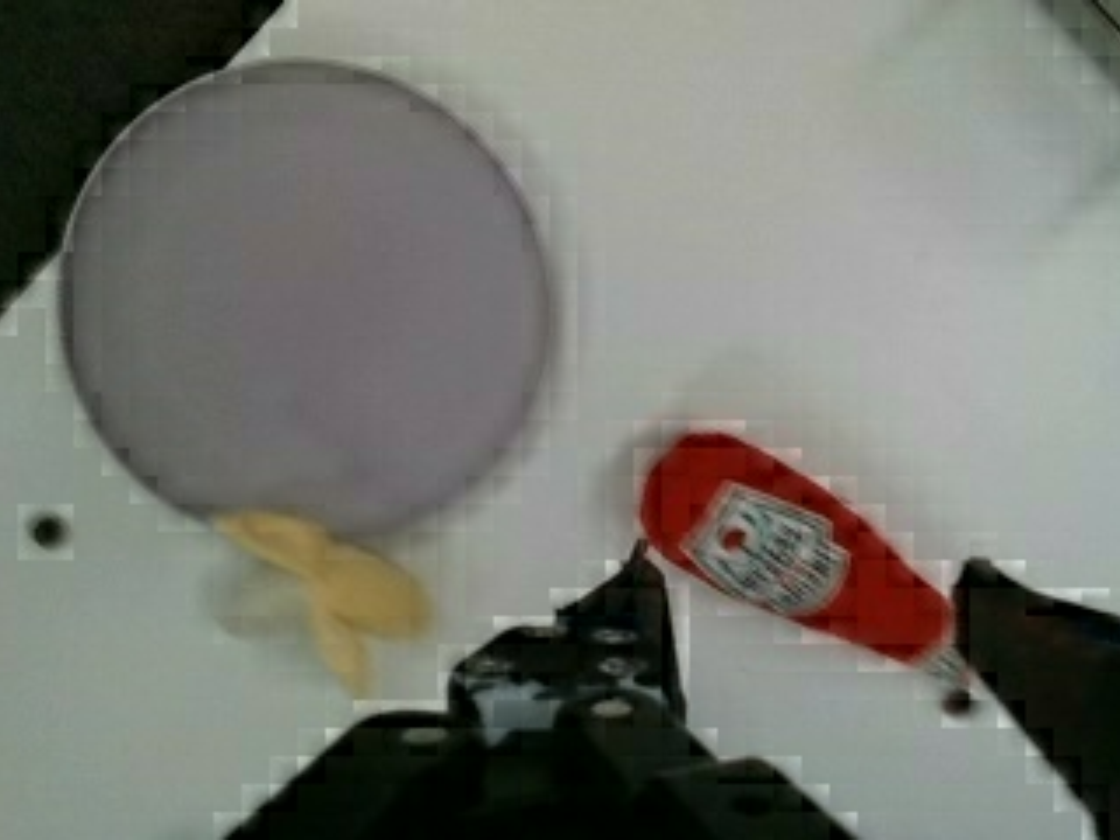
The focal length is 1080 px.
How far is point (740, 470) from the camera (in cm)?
55.7
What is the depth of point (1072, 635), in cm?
14.5
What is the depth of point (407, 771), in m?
0.098
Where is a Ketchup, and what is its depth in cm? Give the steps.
Position in the image: (792, 561)
Edge pixels: (786, 617), (843, 501)
Size in the image = √((843 − 786)² + (617 − 501)²) = 129 px
True size ≈ 6.7 cm
Distance from the camera = focal length × true size / size in the image = 1080 × 6.7 / 129 = 56.1 cm
